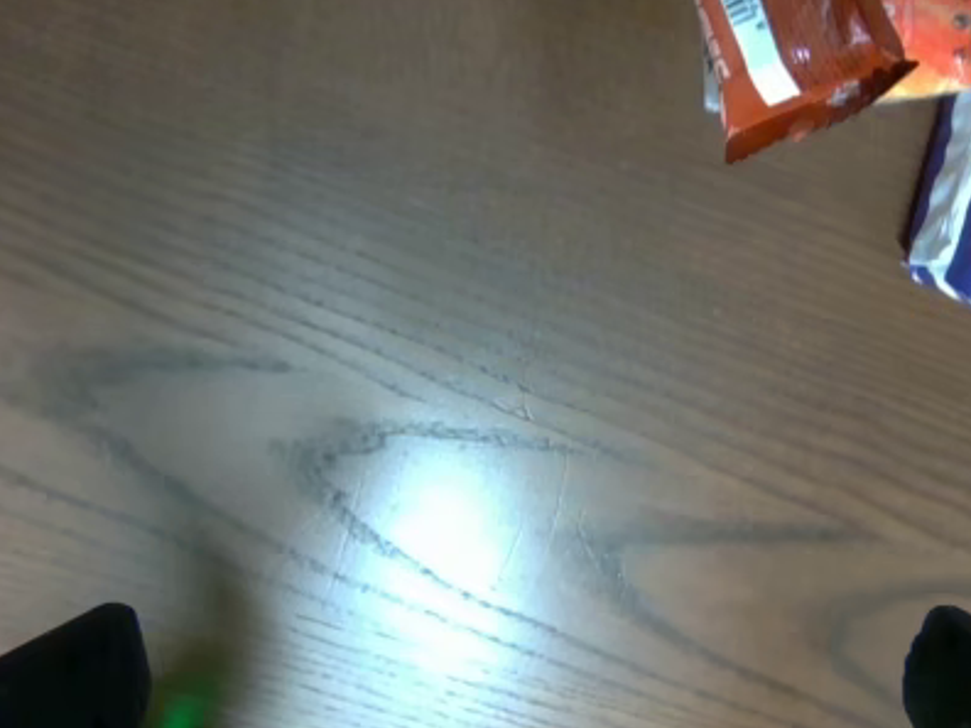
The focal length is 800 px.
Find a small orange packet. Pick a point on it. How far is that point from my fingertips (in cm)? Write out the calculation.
Where the fingertips would meet: pixel (514, 651), depth ≈ 9.5 cm
Small orange packet: pixel (807, 62), depth ≈ 20.0 cm
Forward = object depth − fingertip depth = 20.0 − 9.5 = 10.5 cm
Right of the fingertips ≈ 7.3 cm
Down from the fingertips ≈ -11.1 cm
Distance = √(forward² + right² + down²) = √(10.5² + 7.3² + (-11.1)²) = 16.9 cm
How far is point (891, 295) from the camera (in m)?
0.27
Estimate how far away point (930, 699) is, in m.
0.09
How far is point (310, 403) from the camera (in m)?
0.28
